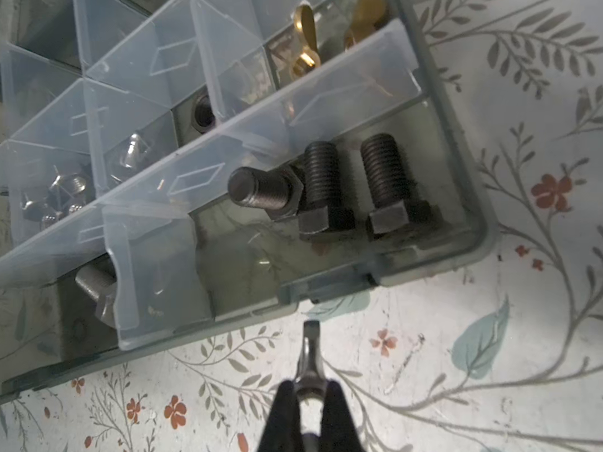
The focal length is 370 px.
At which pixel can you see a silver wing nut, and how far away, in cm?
(311, 346), 10.8 cm

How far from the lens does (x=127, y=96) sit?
0.659ft

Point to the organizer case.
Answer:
(459, 140)

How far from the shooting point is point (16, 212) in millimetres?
210

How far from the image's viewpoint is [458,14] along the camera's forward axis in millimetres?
151

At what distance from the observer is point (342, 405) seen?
0.087 meters

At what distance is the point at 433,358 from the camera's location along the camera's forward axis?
15.5cm

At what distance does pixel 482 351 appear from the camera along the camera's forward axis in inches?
5.78

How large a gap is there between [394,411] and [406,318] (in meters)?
0.036

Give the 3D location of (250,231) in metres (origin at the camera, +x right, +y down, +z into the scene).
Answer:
(-0.027, 0.001, 0.202)

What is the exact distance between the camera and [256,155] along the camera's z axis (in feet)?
0.547

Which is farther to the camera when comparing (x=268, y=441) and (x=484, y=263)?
(x=484, y=263)

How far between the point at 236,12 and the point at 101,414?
244mm

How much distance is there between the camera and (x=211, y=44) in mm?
149

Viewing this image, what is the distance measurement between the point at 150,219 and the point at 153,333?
2.02 inches

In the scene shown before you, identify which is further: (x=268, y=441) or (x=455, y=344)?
(x=455, y=344)

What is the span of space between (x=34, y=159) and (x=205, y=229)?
0.368 ft

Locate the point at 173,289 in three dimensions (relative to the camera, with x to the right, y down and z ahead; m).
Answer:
(-0.063, 0.028, 0.192)

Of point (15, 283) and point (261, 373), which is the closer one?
point (261, 373)
